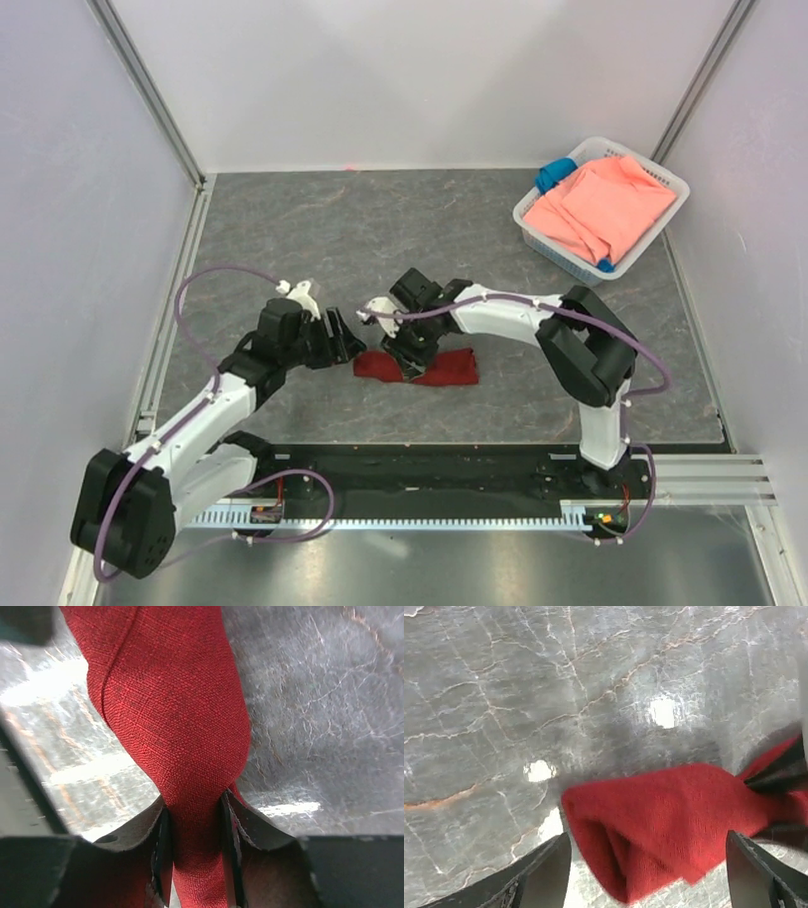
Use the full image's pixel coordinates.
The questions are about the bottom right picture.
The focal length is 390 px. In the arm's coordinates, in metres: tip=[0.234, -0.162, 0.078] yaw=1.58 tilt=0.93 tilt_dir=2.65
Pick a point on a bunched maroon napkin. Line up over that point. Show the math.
Bunched maroon napkin: pixel (666, 828)
Where the gripper would land: (589, 823)
Error right in the image ≈ 0.030 m
Error up in the image ≈ -0.002 m
Image right, in the arm's axes = (cos(yaw), sin(yaw)) = (cos(1.58), sin(1.58)) = (-0.009, 1.000)
Image up, in the arm's axes = (-sin(yaw), cos(yaw)) = (-1.000, -0.009)
Move = error right · image right + error up · image up = 0.030 · (-0.009, 1.000) + (-0.002) · (-1.000, -0.009) = (0.002, 0.030) m
Target = tip + move = (0.234, -0.162) + (0.002, 0.030) = (0.236, -0.132) m
Distance to move = √(0.002² + 0.030²) = 0.030 m
Lined up before moving (within 0.02 m)? 0.030 ≥ 0.02, so no
